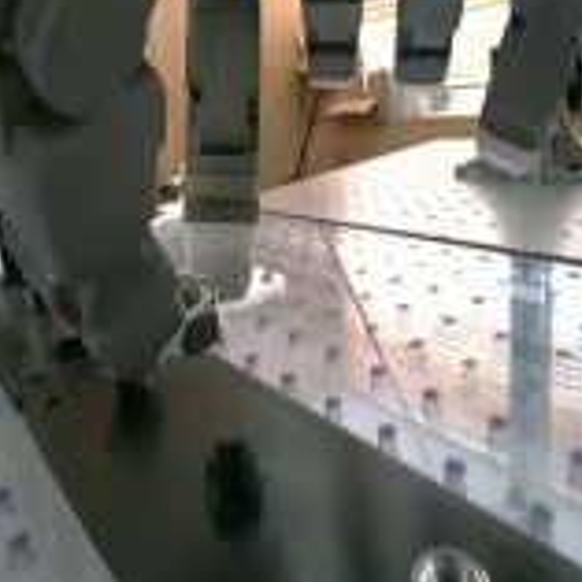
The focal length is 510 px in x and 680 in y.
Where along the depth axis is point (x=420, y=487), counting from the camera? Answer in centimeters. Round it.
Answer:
13 centimeters.
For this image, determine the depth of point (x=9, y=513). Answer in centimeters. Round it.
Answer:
15 centimeters.
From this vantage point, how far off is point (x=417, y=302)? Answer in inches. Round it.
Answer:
10 inches.
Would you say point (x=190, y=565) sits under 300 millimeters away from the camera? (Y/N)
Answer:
Y.
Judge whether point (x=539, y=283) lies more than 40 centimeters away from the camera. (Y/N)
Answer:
N.
